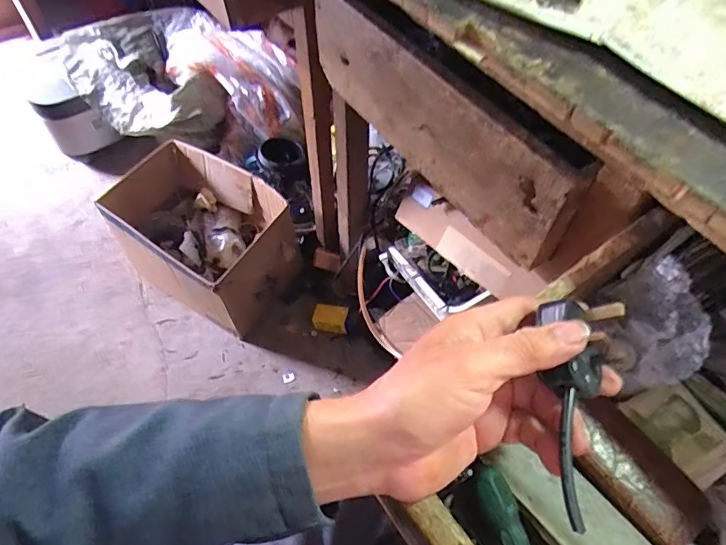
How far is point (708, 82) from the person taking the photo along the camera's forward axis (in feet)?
1.080

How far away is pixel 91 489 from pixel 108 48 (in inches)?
49.81

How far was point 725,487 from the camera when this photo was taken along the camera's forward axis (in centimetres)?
35.5

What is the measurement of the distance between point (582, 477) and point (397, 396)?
0.198 m

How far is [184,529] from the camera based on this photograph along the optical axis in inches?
10.19

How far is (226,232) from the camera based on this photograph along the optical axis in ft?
3.651

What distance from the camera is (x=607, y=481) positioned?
342 mm

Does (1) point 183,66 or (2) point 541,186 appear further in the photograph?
(1) point 183,66

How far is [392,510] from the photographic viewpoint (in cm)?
38.9

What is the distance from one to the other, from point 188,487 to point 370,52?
1.542 ft

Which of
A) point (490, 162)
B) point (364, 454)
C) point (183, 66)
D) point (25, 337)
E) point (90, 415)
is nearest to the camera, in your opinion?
point (364, 454)

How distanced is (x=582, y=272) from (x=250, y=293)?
85.2cm

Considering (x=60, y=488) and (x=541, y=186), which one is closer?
(x=60, y=488)

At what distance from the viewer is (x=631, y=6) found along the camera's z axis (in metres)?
0.389

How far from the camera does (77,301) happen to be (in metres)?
1.161

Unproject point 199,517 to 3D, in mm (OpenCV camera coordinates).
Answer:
(-87, 130, 256)

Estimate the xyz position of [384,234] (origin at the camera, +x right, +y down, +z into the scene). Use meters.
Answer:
(0.045, -0.079, 1.001)

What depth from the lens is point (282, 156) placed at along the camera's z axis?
1.268 metres

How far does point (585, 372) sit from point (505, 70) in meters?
0.225

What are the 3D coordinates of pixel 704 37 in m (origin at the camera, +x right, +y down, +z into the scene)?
(0.257, -0.176, 0.363)

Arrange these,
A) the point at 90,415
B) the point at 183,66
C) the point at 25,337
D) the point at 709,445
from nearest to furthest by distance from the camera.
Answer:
the point at 90,415, the point at 709,445, the point at 25,337, the point at 183,66

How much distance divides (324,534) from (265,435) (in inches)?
9.85

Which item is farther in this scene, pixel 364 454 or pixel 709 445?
pixel 709 445
